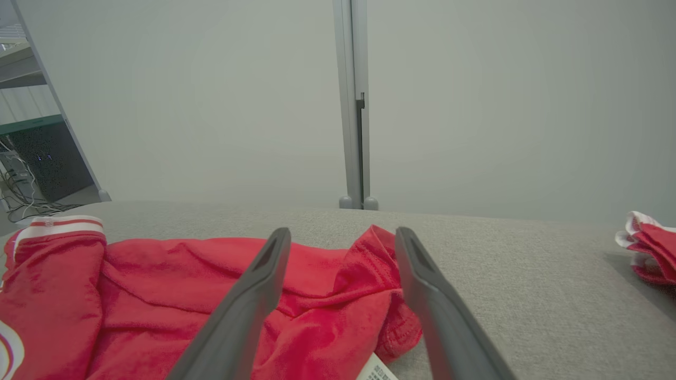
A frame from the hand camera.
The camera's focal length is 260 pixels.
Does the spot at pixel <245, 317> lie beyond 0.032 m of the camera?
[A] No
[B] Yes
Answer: B
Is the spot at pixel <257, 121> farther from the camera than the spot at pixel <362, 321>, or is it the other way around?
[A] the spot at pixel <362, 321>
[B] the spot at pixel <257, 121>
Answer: B
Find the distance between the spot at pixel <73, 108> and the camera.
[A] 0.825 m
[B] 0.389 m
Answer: A
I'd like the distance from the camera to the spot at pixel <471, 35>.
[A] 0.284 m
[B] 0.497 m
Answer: B
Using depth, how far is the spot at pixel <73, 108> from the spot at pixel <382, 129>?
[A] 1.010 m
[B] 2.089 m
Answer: A
